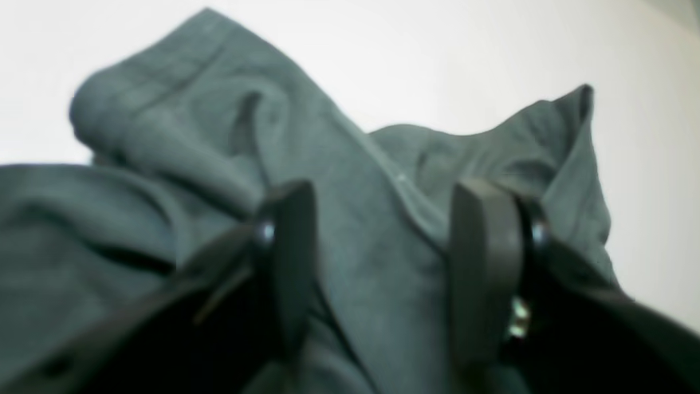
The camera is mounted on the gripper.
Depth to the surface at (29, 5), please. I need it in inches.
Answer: 6
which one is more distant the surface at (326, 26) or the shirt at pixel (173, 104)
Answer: surface at (326, 26)
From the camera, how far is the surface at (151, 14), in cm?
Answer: 17
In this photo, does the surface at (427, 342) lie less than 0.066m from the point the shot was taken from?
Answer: nope
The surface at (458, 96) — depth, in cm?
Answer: 22
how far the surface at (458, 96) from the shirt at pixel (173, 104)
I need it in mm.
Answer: 135
